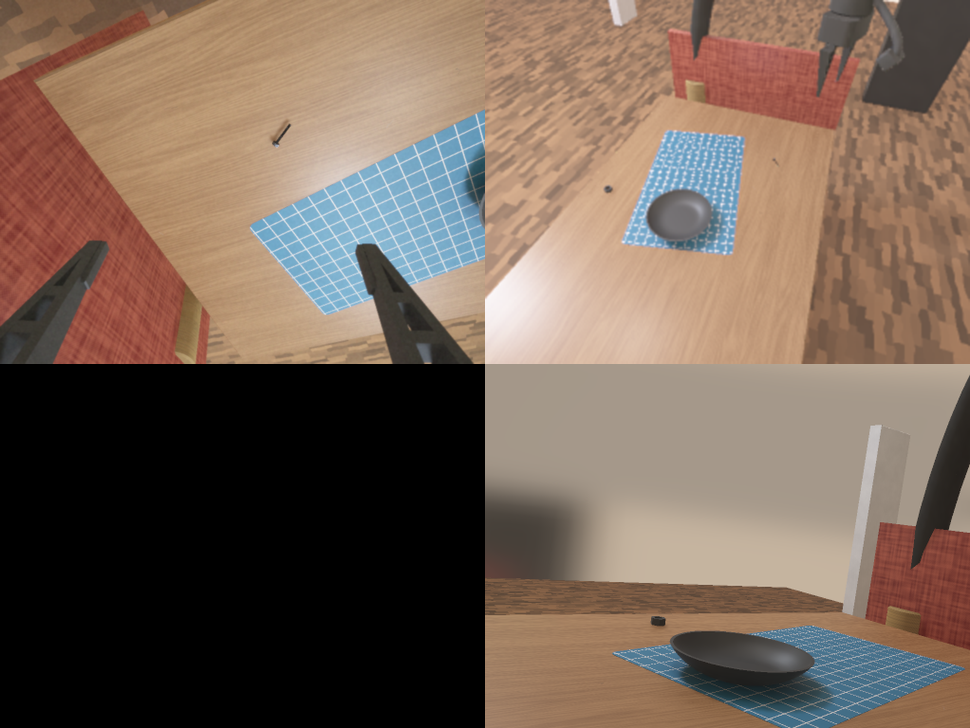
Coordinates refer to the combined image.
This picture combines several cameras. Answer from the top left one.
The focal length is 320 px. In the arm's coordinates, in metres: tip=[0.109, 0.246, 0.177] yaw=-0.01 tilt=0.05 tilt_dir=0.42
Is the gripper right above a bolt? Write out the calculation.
Bolt: at (280, 136)
Where the gripper would land: (236, 72)
Offset right in the image ~ 0.041 m
Offset up in the image ~ -0.063 m
Image right, in the arm's axes = (cos(yaw), sin(yaw)) = (cos(-0.01), sin(-0.01)) = (1.000, -0.010)
Image up, in the arm's axes = (-sin(yaw), cos(yaw)) = (0.010, 1.000)
Move = offset right * image right + offset up * image up = 0.041 * (1.000, -0.010) + (-0.063) * (0.010, 1.000) = (0.040, -0.063) m
New position = tip + move = (0.109, 0.246) + (0.040, -0.063) = (0.149, 0.183) m
Distance to move = sqrt(0.040**2 + (-0.063)**2) = 0.075 m
Lined up (within 0.02 m)? 0.075 >= 0.02, so no
